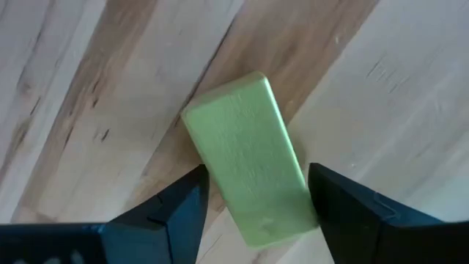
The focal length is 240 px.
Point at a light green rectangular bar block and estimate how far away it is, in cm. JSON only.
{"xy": [249, 186], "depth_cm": 9.0}
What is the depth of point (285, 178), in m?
0.09
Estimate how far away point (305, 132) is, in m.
0.11
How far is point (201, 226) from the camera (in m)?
0.09
